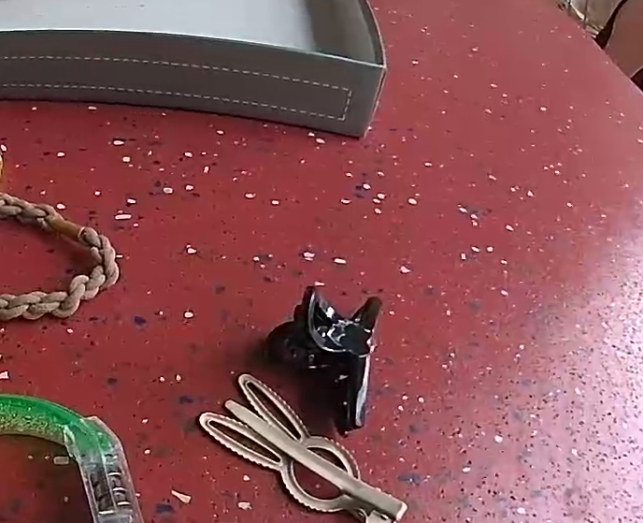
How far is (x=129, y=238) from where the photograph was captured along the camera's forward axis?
0.177 m

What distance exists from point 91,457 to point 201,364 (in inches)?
1.82

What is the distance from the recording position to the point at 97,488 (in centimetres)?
10.7

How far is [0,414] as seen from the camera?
0.392 ft

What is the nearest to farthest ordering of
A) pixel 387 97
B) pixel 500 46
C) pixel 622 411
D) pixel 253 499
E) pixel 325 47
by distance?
pixel 253 499, pixel 622 411, pixel 387 97, pixel 325 47, pixel 500 46

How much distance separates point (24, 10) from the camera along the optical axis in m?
0.285

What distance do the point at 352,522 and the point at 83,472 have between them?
0.218 feet

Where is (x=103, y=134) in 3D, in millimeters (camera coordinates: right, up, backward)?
(-82, 53, -213)

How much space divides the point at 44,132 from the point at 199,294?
10.4cm

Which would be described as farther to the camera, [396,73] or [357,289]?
[396,73]

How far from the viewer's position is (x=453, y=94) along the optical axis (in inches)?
12.17

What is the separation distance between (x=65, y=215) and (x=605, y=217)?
24.7 centimetres

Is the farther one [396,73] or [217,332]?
[396,73]

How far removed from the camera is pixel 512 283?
0.210 m

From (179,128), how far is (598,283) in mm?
183

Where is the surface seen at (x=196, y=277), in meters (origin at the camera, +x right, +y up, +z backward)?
(-0.038, -0.005, -0.172)

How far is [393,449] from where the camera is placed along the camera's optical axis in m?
0.148

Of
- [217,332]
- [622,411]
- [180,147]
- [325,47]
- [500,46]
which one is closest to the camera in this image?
[217,332]

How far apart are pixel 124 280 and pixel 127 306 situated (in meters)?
0.010

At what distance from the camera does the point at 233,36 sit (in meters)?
0.290

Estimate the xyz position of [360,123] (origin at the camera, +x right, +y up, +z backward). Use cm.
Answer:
(1.9, 5.8, -24.1)

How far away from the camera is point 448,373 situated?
0.562ft
